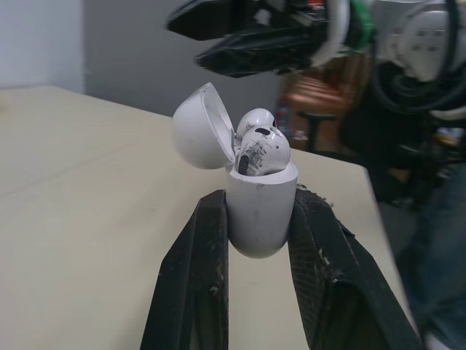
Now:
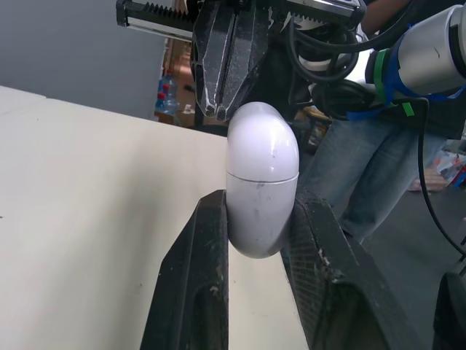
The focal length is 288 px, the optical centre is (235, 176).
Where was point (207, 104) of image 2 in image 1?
moved
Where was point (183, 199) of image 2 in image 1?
hidden
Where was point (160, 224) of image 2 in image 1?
hidden
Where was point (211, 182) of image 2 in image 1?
hidden
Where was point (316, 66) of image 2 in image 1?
moved
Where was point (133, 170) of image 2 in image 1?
hidden
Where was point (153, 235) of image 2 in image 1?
hidden
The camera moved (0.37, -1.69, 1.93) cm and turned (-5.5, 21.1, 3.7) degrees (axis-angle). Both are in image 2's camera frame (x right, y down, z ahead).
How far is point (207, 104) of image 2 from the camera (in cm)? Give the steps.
Match in image 1: it moved, so can't triangulate
Estimated depth ≈ 8.7 cm
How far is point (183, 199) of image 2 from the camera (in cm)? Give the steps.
Match in image 1: hidden, so can't triangulate
Estimated depth ≈ 34.7 cm
